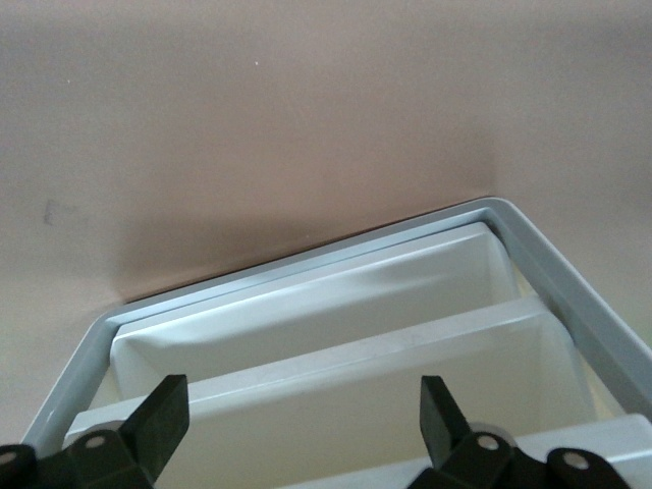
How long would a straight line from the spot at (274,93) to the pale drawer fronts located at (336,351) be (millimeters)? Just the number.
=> 135
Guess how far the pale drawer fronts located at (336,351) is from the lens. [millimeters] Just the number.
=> 193
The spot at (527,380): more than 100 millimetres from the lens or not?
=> Yes.
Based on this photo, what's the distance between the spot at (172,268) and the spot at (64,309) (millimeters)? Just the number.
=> 93
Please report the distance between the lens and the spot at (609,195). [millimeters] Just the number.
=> 249
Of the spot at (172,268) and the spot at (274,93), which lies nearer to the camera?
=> spot at (274,93)
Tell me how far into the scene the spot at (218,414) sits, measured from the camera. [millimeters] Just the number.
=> 203
